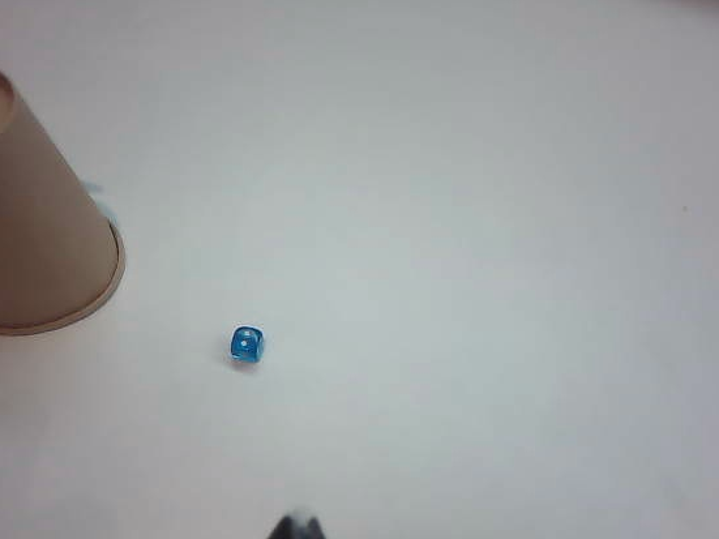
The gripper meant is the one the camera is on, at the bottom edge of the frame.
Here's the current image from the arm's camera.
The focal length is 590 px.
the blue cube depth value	9.9 inches
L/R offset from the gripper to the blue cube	left 1.6 inches
